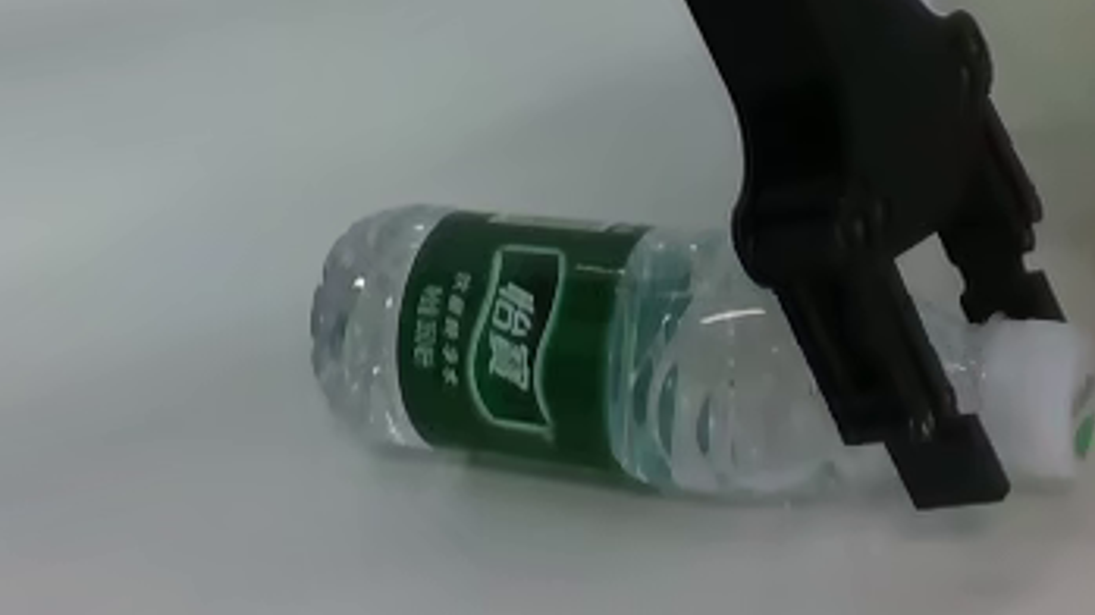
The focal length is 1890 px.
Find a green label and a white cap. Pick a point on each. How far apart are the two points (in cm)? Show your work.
Green label: pixel (503, 318), depth: about 43.2 cm
White cap: pixel (1033, 403), depth: about 39.3 cm
Difference in the image plane: about 10.8 cm
Depth difference = 43.2 - 39.3 = 3.9 cm
Distance = sqrt(difference in the image plane^2 + depth difference^2) = sqrt(10.8^2 + 3.9^2) = 11.5 cm
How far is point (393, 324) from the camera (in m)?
0.45
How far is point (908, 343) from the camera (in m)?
0.36
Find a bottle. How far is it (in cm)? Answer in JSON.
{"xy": [616, 349], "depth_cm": 42.0}
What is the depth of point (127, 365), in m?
0.55
